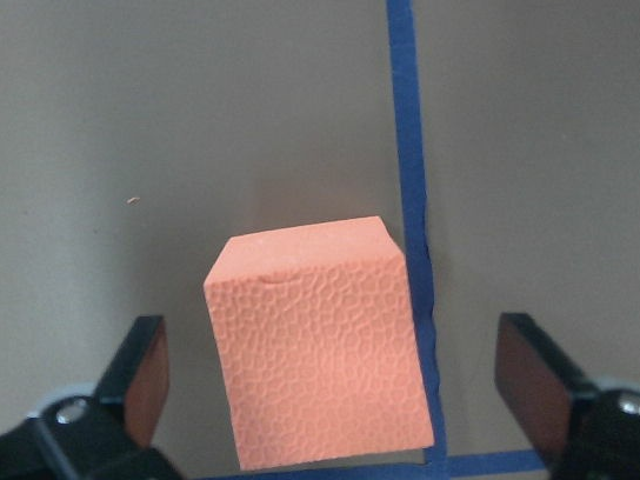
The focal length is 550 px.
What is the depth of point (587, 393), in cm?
10.4
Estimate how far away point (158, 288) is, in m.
0.214
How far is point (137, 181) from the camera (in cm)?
21.3
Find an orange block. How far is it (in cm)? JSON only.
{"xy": [311, 308], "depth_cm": 15.2}
